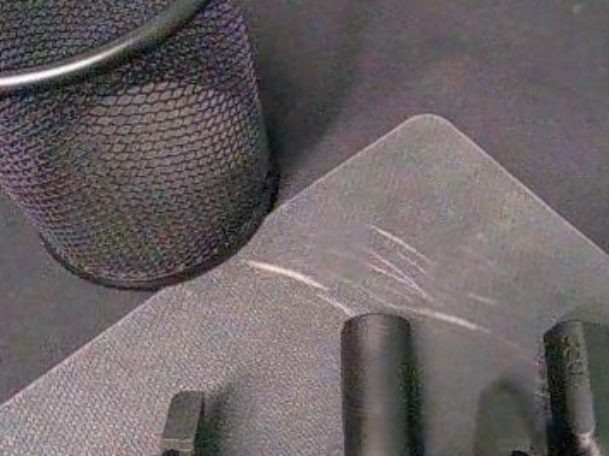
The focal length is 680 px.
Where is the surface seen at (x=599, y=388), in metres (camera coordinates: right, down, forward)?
(0.076, 0.041, 0.174)

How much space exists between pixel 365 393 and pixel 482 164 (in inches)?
3.78

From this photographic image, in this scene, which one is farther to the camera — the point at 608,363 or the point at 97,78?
the point at 608,363

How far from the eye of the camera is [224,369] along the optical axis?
201 millimetres

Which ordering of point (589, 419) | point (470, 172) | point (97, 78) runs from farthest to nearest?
point (470, 172) > point (589, 419) > point (97, 78)

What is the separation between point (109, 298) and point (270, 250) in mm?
53

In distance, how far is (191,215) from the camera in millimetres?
192

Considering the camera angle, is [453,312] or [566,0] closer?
[453,312]

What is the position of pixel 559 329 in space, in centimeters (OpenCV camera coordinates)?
(6.9, 2.7, 18.4)

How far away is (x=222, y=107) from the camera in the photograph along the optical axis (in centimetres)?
17.2

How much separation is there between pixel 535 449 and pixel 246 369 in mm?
83

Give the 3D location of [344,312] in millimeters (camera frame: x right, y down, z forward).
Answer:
(12, 25, 207)

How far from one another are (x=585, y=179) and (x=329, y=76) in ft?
0.324

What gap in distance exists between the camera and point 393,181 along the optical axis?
0.229 m

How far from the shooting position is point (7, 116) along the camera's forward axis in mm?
141

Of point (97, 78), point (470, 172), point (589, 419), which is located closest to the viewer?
point (97, 78)

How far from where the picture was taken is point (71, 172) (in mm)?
162

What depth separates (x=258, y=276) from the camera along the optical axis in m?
0.215

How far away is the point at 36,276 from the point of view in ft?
0.719

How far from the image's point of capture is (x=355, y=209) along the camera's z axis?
0.225m

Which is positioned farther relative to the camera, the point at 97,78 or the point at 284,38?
the point at 284,38

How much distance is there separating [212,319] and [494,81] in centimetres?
13.5

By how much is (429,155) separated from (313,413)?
3.80 inches
